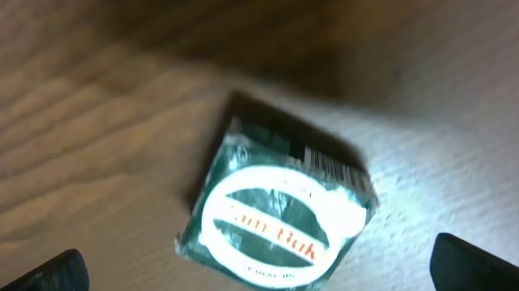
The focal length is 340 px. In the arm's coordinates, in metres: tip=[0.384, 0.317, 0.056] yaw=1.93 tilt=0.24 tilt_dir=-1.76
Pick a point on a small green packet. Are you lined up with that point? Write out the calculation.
Small green packet: at (275, 219)
Going straight down, the gripper lands at: (270, 213)
Gap right in the picture ~ 0.001 m
Gap up in the picture ~ -0.003 m
Picture right, in the arm's axes = (cos(yaw), sin(yaw)) = (cos(1.93), sin(1.93)) = (-0.352, 0.936)
Picture up, in the arm's axes = (-sin(yaw), cos(yaw)) = (-0.936, -0.352)
Move = gap right * picture right + gap up * picture up = 0.001 * (-0.352, 0.936) + (-0.003) * (-0.936, -0.352) = (0.002, 0.002) m
Target = tip + move = (0.384, 0.317) + (0.002, 0.002) = (0.386, 0.319) m
Distance to move = sqrt(0.002**2 + 0.002**2) = 0.003 m
Lined up (within 0.02 m)? 0.003 < 0.02, so yes
